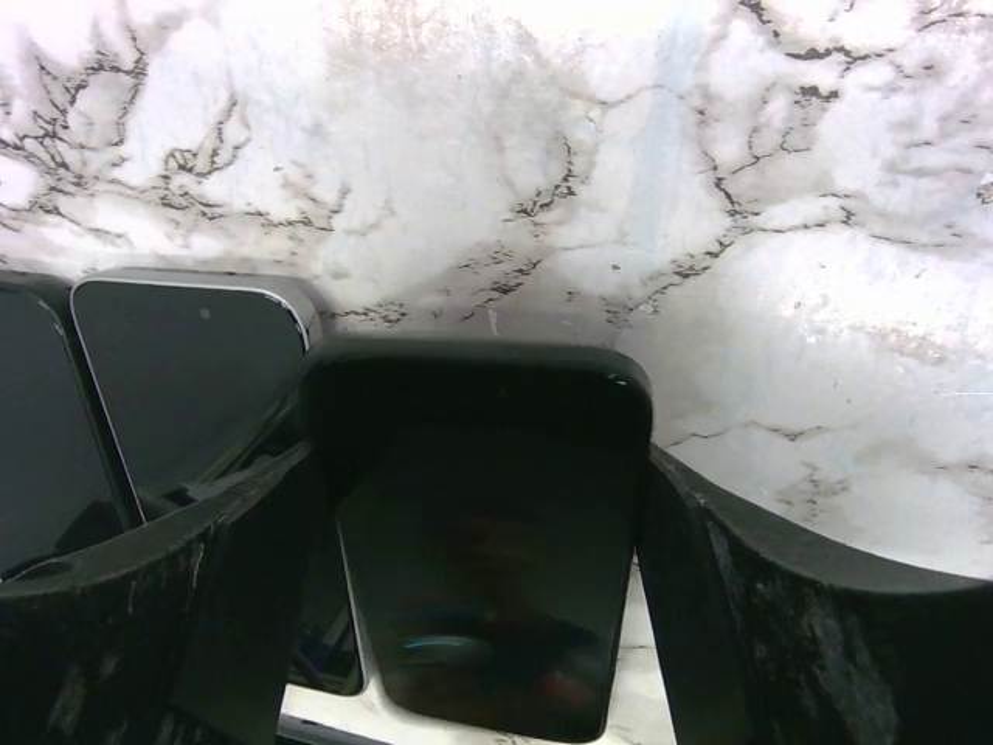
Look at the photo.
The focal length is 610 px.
Q: Determine the axial distance between the fingertips and the phone seen at (x=67, y=500).
[1] 3.1 cm
[2] 1.6 cm
[3] 5.8 cm
A: [2] 1.6 cm
Q: side-to-side offset of the phone seen at (x=67, y=500) from fingertips
[1] 13.6 cm to the right
[2] 13.6 cm to the left
A: [2] 13.6 cm to the left
